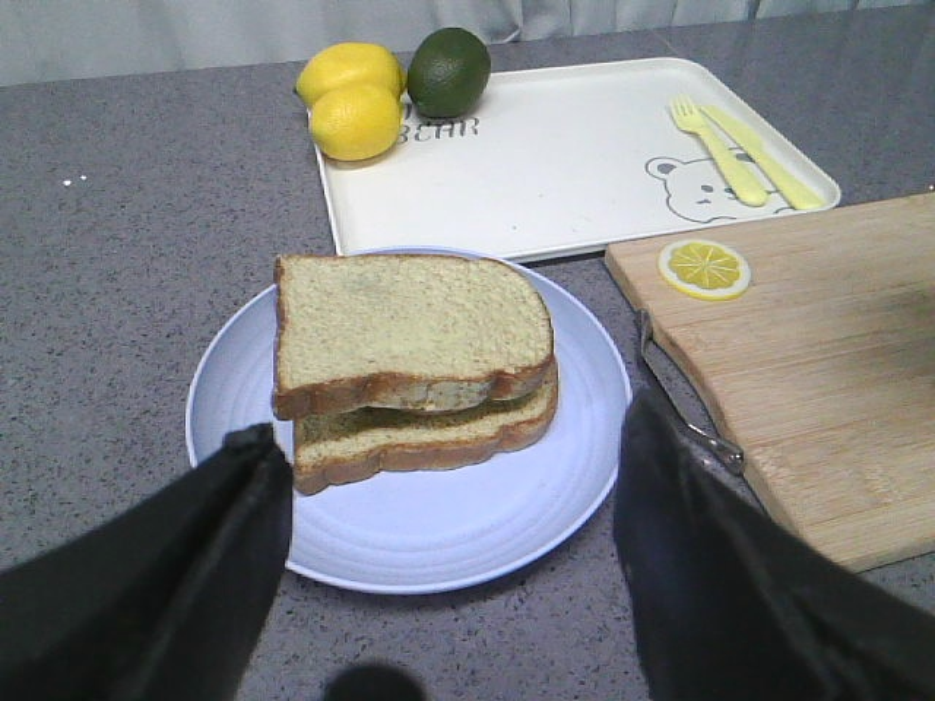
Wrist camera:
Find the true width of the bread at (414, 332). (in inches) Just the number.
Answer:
5.4
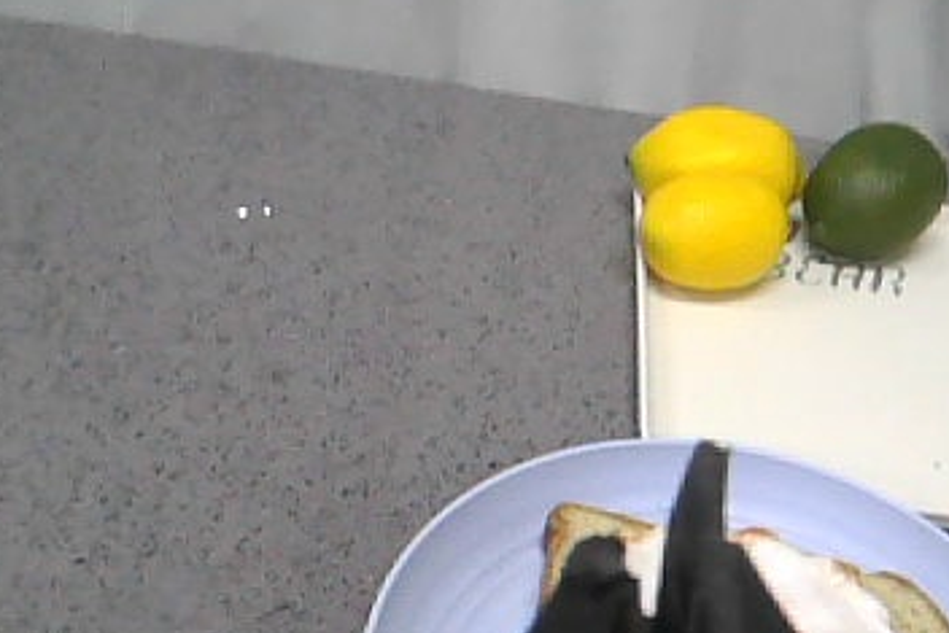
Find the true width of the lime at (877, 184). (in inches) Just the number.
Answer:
3.1
